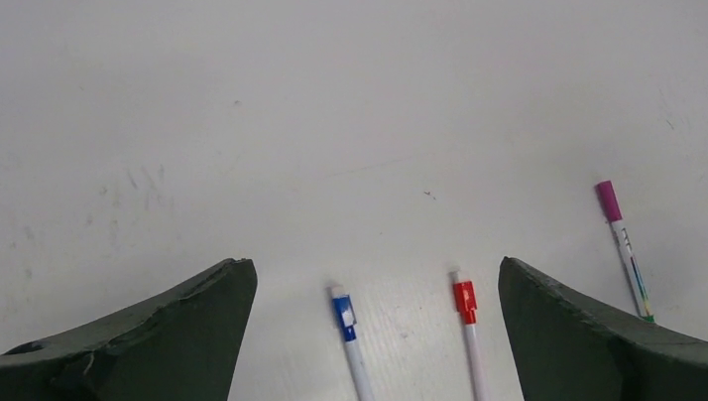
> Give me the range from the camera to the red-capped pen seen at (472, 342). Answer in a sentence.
The red-capped pen seen at (472, 342) lies at roughly 334 millimetres from the camera.
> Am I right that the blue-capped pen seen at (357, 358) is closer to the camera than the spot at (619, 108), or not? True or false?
True
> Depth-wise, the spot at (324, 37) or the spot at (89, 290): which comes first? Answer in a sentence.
Comparing the spot at (324, 37) with the spot at (89, 290), the nearer to the camera is the spot at (89, 290).
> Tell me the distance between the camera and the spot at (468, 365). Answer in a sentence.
The spot at (468, 365) is at a depth of 332 millimetres.
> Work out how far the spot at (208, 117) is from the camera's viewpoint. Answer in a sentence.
In this image, the depth of the spot at (208, 117) is roughly 340 millimetres.
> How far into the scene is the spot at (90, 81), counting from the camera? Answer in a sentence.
The spot at (90, 81) sits 328 millimetres from the camera.
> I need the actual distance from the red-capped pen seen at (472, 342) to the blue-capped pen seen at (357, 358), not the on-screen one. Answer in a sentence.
In the real scene, the red-capped pen seen at (472, 342) and the blue-capped pen seen at (357, 358) are separated by 95 millimetres, point to point.
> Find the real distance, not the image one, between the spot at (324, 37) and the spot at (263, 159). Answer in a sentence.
The estimated distance from the spot at (263, 159) to the spot at (324, 37) is 128 millimetres.
